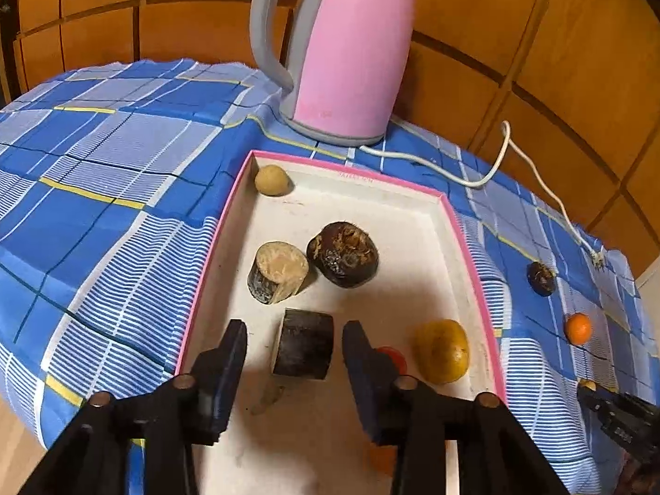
Query: Hey, how wide's the dark wrinkled fruit near (343,251) (centimetres)? Roughly is fine.
Result: 5 centimetres
Query: Camera-to-blue checked cloth near (71,218) range?
(A) 20 centimetres
(B) 34 centimetres
Result: A
